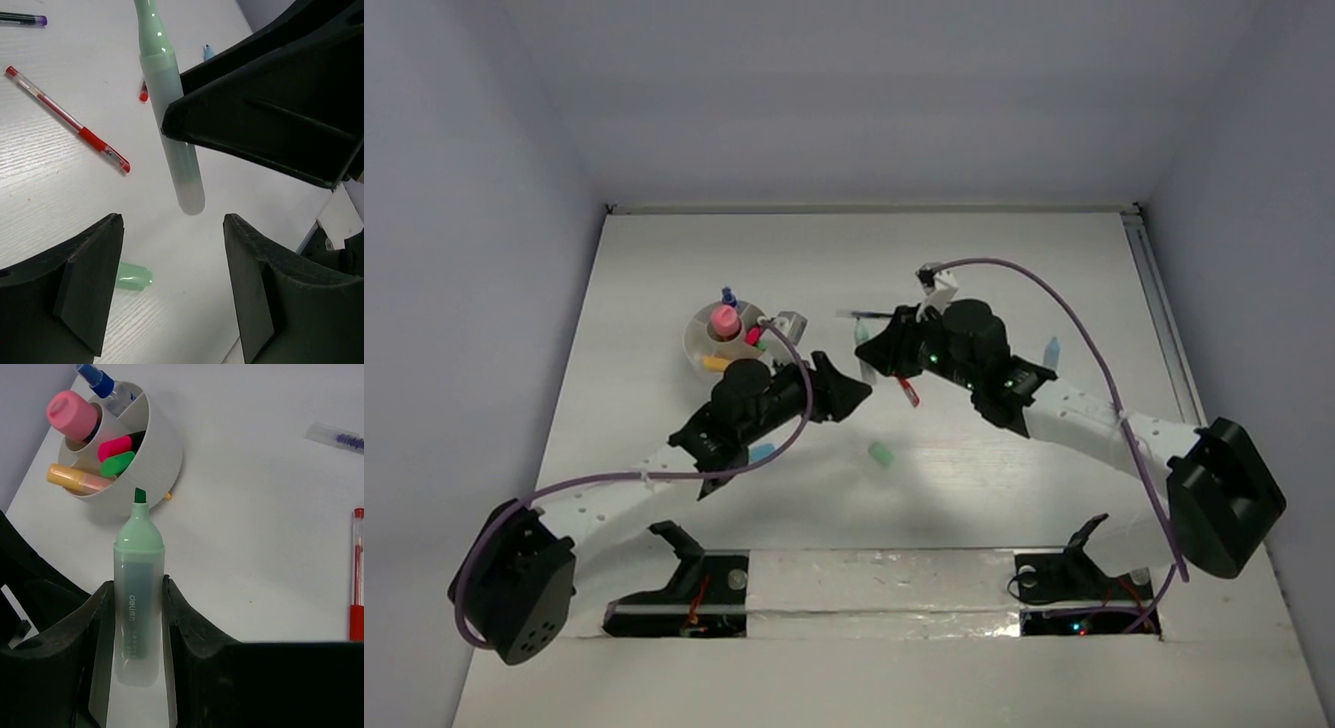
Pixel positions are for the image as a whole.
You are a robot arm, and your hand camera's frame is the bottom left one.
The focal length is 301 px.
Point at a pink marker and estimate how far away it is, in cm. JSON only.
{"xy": [73, 413], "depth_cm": 29.2}
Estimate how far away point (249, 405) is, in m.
0.348
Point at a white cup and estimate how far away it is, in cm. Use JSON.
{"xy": [160, 448], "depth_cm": 32.2}
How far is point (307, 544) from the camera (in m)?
0.276
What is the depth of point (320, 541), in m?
0.270
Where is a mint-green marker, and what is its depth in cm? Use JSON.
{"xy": [138, 542], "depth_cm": 13.0}
